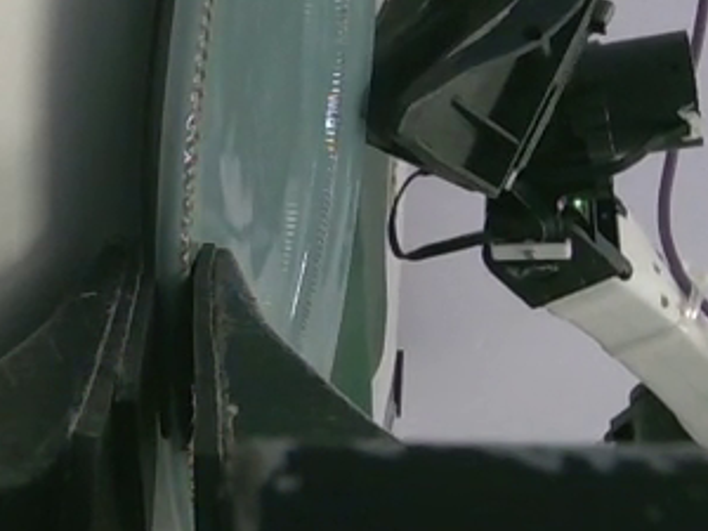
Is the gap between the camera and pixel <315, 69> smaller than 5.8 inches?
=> no
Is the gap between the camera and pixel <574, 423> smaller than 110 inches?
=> yes
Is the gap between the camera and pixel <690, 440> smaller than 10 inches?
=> no
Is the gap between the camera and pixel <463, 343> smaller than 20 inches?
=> no
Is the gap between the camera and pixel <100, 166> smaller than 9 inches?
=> yes
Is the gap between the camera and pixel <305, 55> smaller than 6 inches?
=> no
